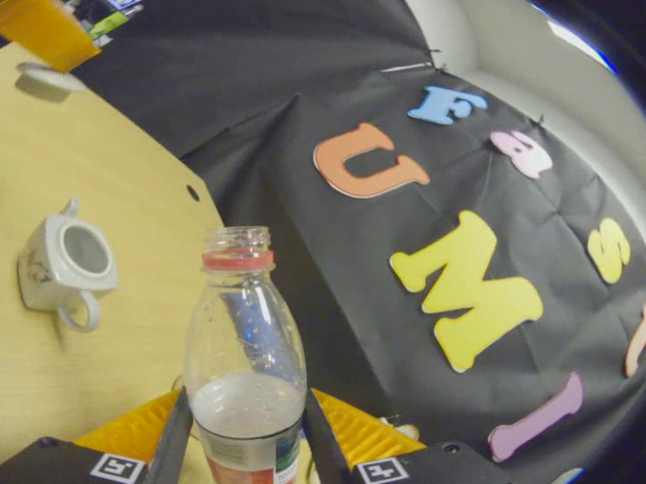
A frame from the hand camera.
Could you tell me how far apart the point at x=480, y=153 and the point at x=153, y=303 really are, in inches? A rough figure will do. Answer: 43
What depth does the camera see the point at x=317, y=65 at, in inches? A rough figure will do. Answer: 39
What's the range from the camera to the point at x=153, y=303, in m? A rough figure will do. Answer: 0.30
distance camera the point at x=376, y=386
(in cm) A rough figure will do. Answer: 56
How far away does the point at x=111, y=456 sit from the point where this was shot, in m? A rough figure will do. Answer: 0.05
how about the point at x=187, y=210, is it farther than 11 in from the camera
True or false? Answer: true
